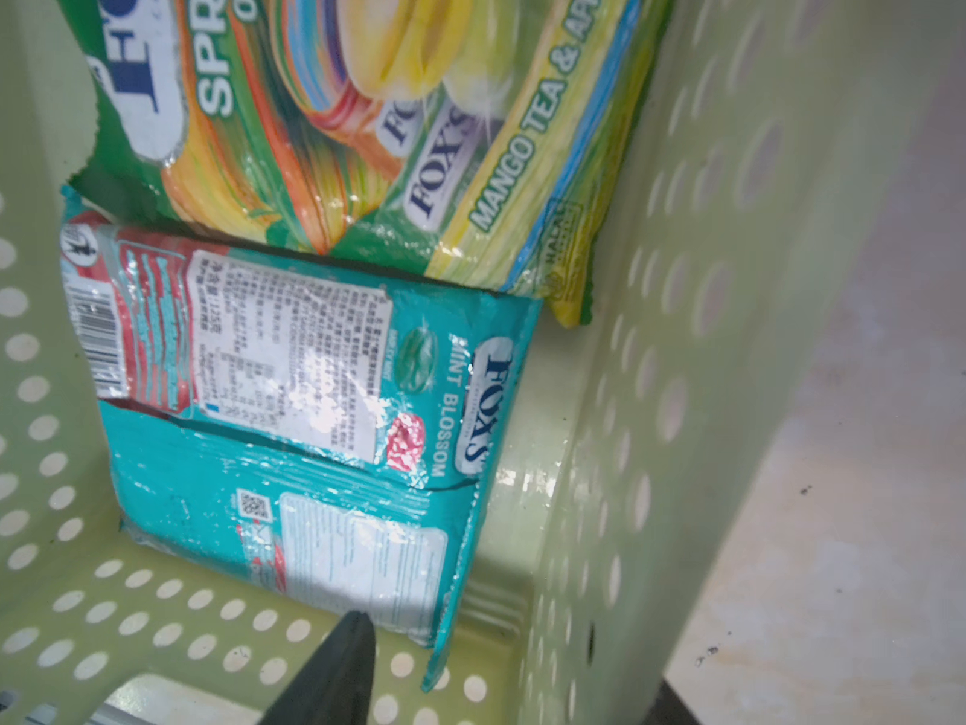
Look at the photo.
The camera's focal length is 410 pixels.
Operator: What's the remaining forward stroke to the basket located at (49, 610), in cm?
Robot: 3.9 cm
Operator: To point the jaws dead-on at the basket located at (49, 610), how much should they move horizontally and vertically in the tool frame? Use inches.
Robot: 6.5 in to the left, then 2.1 in down
